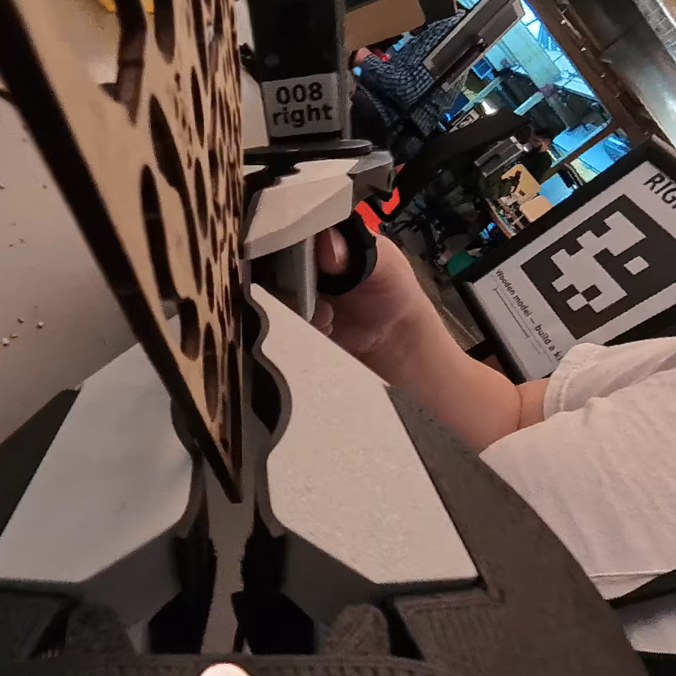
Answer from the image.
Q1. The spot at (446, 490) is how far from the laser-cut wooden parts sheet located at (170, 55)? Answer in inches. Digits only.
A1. 2.8

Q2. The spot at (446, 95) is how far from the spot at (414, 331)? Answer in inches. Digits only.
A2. 72.6

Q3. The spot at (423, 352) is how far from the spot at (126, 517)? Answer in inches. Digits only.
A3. 12.0

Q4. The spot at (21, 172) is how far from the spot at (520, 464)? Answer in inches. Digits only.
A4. 11.9

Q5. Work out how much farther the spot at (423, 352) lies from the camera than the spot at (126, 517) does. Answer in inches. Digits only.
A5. 11.6

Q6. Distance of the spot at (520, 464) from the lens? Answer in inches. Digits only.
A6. 12.2

